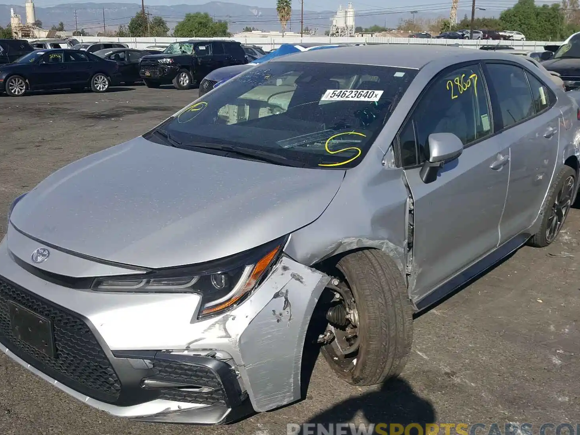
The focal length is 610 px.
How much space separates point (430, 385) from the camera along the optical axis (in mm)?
3166

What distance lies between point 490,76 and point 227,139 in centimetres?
188

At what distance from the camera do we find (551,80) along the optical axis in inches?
198

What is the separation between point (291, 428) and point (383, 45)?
9.58 ft

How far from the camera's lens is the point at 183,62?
21.0 m

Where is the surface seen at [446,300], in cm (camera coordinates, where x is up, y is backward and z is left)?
(-57, -419, -108)

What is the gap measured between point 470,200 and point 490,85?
948 millimetres

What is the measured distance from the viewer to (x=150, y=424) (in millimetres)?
2813

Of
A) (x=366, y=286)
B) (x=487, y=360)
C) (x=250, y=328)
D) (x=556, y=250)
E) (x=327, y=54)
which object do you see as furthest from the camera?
(x=556, y=250)

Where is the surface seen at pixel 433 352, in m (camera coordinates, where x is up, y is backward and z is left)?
(-0.78, -3.49, -0.82)

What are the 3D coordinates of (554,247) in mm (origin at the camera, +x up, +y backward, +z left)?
(-256, -5240, -2275)

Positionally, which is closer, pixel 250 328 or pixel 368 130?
pixel 250 328

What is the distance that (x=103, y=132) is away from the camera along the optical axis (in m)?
11.2

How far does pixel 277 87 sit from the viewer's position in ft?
13.1

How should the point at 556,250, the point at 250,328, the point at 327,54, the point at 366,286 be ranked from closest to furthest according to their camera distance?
the point at 250,328 < the point at 366,286 < the point at 327,54 < the point at 556,250

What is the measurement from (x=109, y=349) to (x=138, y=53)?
2236 cm

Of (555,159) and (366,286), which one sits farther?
(555,159)

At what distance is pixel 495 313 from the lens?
13.1 ft

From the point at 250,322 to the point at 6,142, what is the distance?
29.3 feet

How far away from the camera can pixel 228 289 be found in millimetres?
2430

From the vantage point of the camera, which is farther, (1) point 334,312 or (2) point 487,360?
(2) point 487,360

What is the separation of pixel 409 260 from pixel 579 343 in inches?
50.5

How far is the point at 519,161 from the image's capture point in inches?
161
